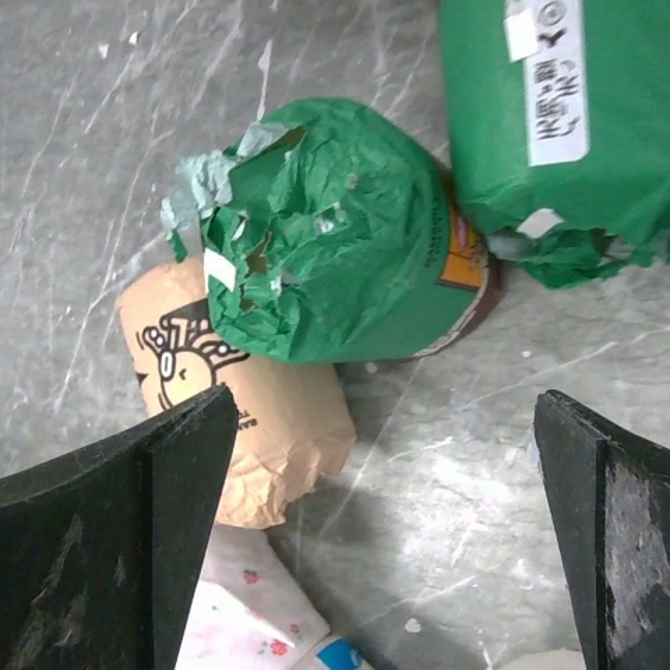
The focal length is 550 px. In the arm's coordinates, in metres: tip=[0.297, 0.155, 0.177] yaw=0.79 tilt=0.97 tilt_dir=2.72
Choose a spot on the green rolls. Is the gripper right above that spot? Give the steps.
Green rolls: pixel (339, 251)
Spot straight below the gripper: (540, 363)
Offset right in the image ~ -0.033 m
Offset up in the image ~ 0.043 m
Image right, in the arm's axes = (cos(yaw), sin(yaw)) = (cos(0.79), sin(0.79)) = (0.704, 0.710)
Image up, in the arm's axes = (-sin(yaw), cos(yaw)) = (-0.710, 0.704)
Move = offset right * image right + offset up * image up = -0.033 * (0.704, 0.710) + 0.043 * (-0.710, 0.704) = (-0.054, 0.007) m
New position = tip + move = (0.297, 0.155) + (-0.054, 0.007) = (0.243, 0.162) m
Distance to move = sqrt((-0.054)**2 + 0.007**2) = 0.054 m
Lined up (within 0.02 m)? 0.054 >= 0.02, so no
